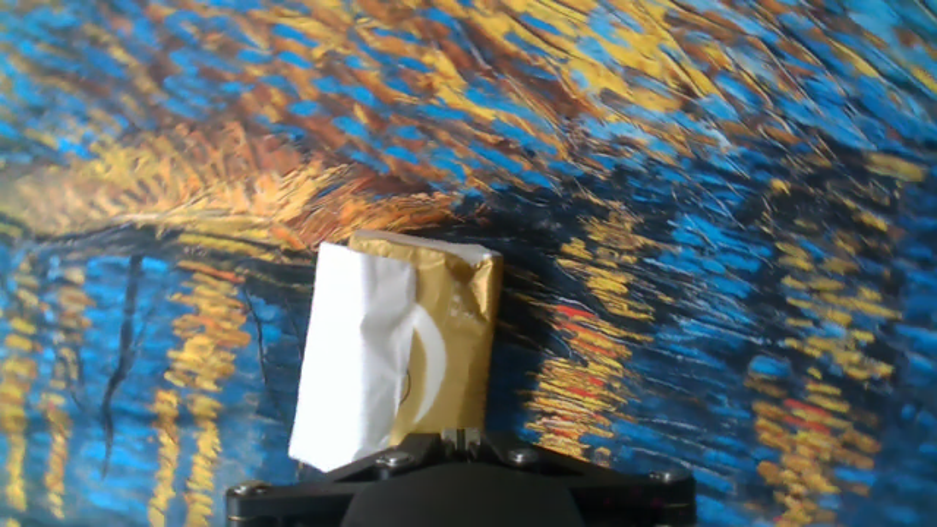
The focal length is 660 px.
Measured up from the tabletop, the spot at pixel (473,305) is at 1.8 in.
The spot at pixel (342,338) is 2.8 in above the tabletop.
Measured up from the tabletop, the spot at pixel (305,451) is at 2.0 in.
